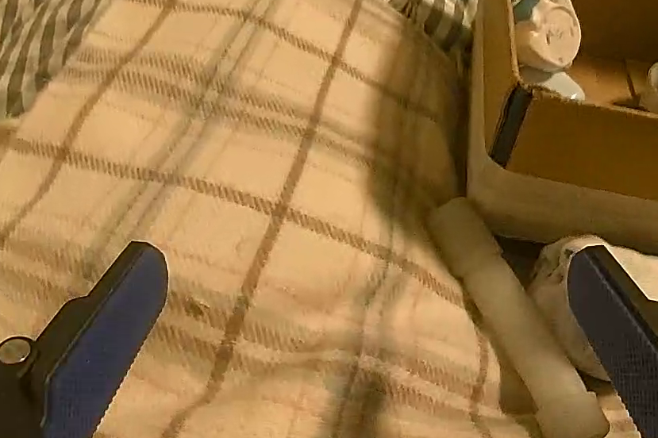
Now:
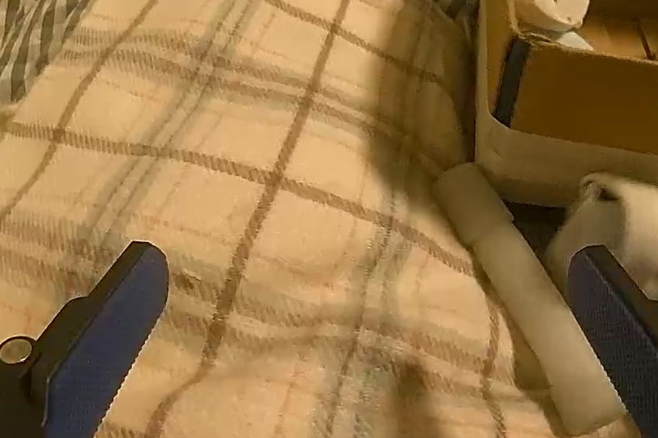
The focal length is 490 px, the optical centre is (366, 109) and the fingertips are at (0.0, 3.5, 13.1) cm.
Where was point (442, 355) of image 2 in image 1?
[435, 380]
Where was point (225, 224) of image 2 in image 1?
[233, 253]
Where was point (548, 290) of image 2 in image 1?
[535, 320]
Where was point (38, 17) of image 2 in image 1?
[37, 28]
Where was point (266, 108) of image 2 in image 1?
[269, 138]
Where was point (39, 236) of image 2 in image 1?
[45, 257]
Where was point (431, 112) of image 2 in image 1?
[425, 146]
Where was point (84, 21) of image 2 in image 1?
[88, 39]
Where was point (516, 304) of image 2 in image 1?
[504, 333]
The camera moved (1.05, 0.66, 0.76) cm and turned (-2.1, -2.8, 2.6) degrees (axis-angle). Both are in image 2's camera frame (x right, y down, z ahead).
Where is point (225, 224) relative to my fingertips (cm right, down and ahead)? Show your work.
In image 1: (233, 253)
Lens distortion: small
Corrected for the turn = (233, 253) rotated by (2.1, 2.8, -2.6) degrees = (266, 237)
Disparity in x = 266 − 225 = 41 px
Pixels from centre = 266 − 366 = -100 px
Depth = (focal length × move right − pixels from centre × move ahead) / disparity = (490 × 1.05 − (-100) × 0.76) / 41 = (514.5 − (-76)) / 41 = 590.5 / 41 = 14.4 cm
Right of the camera ≈ -4.3 cm
Down from the camera ≈ 3.6 cm
Offset = (right, down, depth) − fingertips = (-4.3, 3.6, 14.4) − (0.0, 3.5, 13.1) = (-4.3, 0.1, 1.3) cm
Between the fingers? maybe
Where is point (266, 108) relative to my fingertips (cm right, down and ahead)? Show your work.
In image 1: (269, 138)
Lens distortion: small
Corrected for the turn = (269, 138) rotated by (2.1, 2.8, -2.6) degrees = (295, 124)
Disparity in x = 295 − 266 = 29 px
Pixels from centre = 295 − 366 = -71 px
Depth = (focal length × move right − pixels from centre × move ahead) / disparity = (490 × 1.05 − (-71) × 0.76) / 29 = (514.5 − (-53.96)) / 29 = 568.46 / 29 = 19.6 cm
Right of the camera = (x − centre x) × depth / focal length = (266 − 366) × 19.6 / 490 = -4.0 cm
Down from the camera = (y − centre y) × depth / focal length = (108 − 109) × 19.6 / 490 = 0.0 cm
Offset = (right, down, depth) − fingertips = (-4.0, 0.0, 19.6) − (0.0, 3.5, 13.1) = (-4.0, -3.5, 6.5) cm
Between the fingers? no
